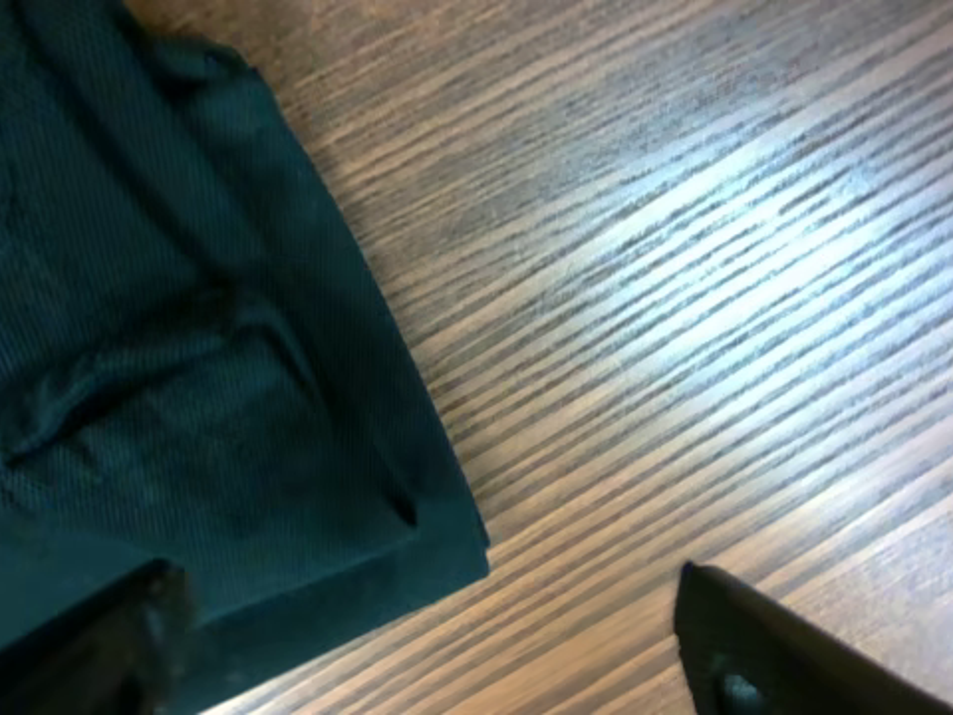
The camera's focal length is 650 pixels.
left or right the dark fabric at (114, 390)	Left
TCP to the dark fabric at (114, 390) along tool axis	1.3 in
